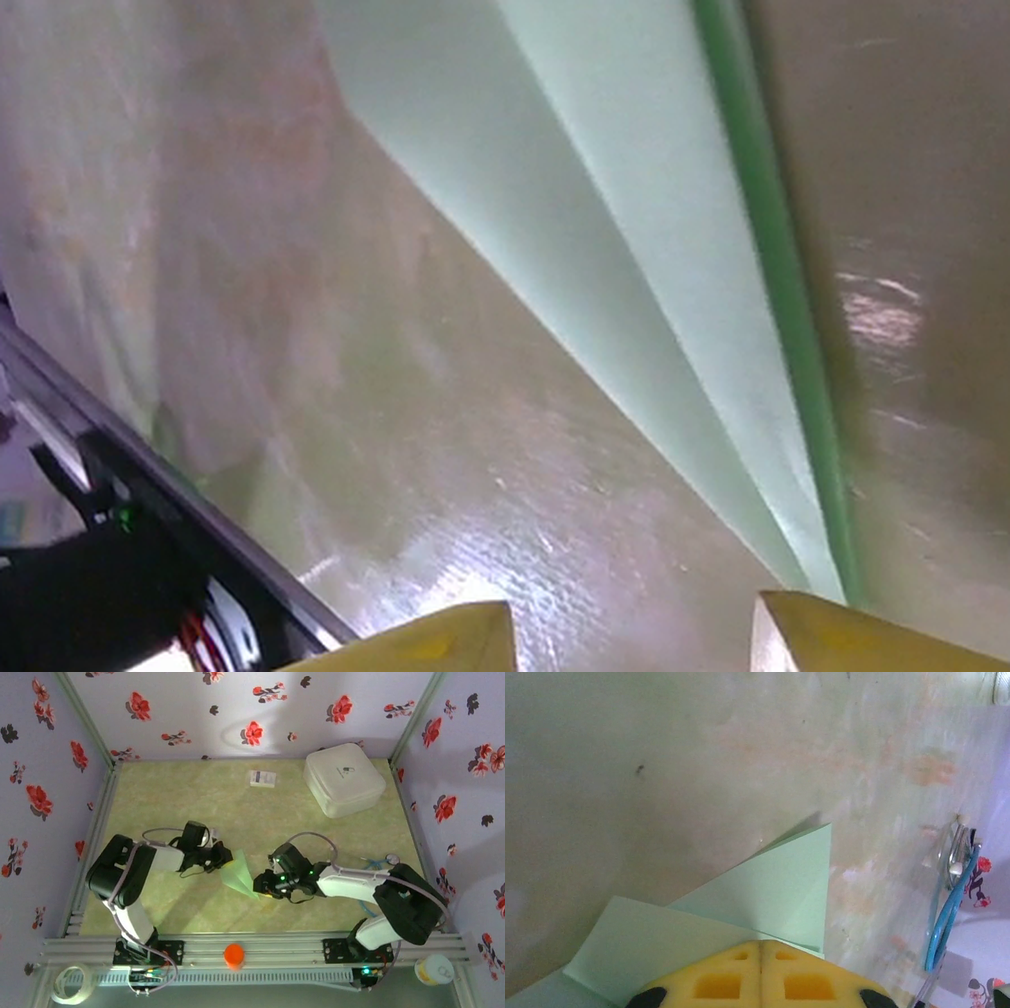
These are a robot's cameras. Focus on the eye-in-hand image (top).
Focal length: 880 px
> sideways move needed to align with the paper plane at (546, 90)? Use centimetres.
1.3 centimetres to the left.
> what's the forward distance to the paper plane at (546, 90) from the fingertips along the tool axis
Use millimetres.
Roughly 65 millimetres.
